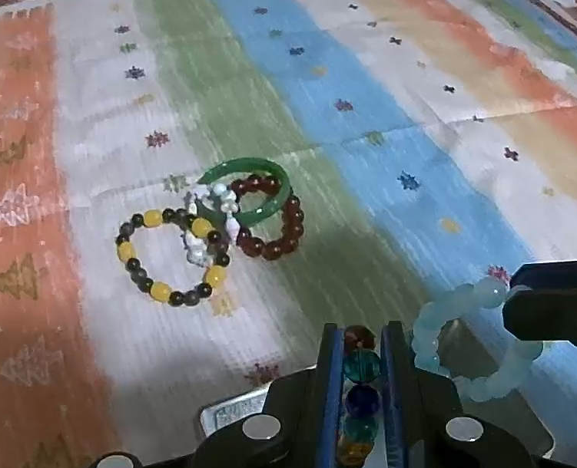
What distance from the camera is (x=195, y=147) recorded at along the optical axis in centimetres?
39.8

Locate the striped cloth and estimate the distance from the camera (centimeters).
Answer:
(430, 148), 43.8 centimeters

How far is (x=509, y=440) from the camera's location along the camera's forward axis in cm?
7.0

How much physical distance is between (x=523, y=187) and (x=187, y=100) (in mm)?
340

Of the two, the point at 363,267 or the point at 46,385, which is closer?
the point at 46,385

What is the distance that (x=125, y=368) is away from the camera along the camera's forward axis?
258 mm

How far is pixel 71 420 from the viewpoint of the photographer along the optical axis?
22.9cm

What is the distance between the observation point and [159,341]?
27.5 centimetres

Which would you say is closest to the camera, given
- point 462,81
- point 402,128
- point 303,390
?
point 303,390

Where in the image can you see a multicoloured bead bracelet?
(359, 393)

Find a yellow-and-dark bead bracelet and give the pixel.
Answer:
(169, 259)

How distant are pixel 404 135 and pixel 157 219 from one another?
0.831 ft

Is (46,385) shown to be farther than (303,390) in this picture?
Yes

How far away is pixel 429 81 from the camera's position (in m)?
0.525

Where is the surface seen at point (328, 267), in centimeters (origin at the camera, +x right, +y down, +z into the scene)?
(2.8, 2.4, 33.2)

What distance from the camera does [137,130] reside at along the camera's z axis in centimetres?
40.3

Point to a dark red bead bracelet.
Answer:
(276, 229)

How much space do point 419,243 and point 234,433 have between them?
296 mm

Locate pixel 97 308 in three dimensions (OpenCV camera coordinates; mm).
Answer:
(-123, 47, 283)

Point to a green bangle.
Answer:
(250,198)

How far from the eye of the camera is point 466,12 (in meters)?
0.722

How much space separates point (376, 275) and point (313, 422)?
0.253 metres
